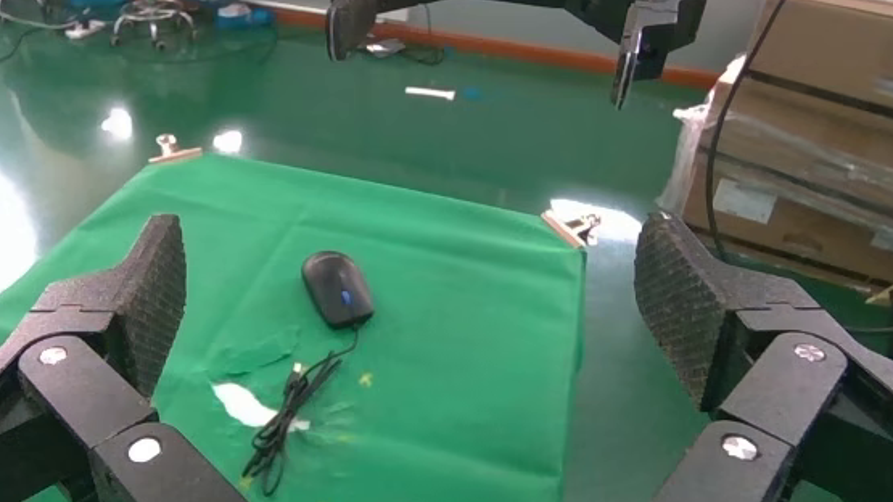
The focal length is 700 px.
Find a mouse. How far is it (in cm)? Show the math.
Position in the image: (335, 283)
Opposite edges: (322, 252), (354, 327)
Apparent size = sqrt((354 - 322)^2 + (327 - 252)^2) = 82 px
Real size ≈ 8.8 cm
Depth = focal length * real size / apparent size = 700 * 8.8 / 82 = 75.1 cm
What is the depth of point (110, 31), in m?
3.076
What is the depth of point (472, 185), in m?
2.192
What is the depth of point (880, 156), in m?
1.430
